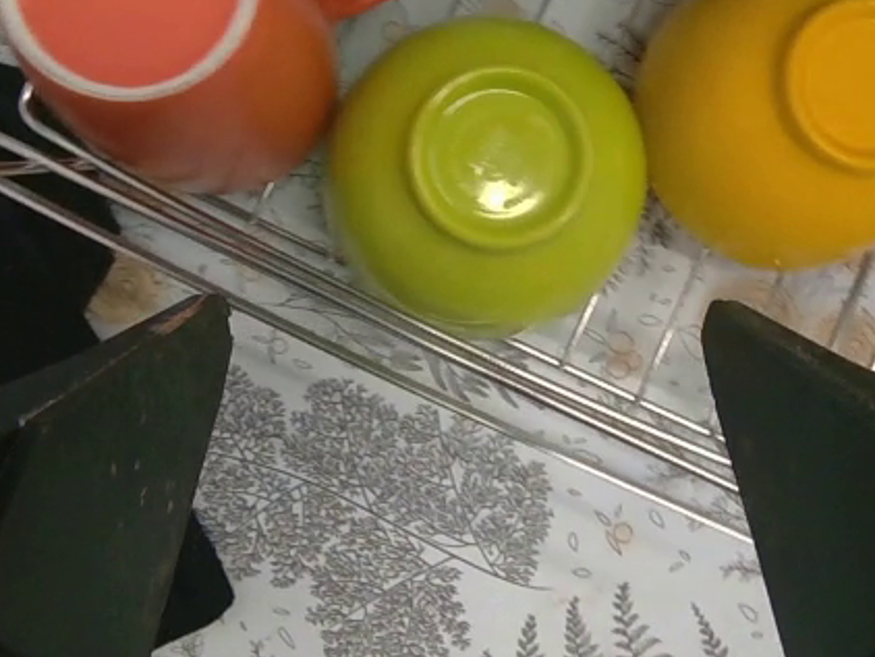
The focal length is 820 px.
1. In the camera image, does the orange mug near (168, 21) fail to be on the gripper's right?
yes
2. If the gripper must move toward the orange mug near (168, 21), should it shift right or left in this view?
left
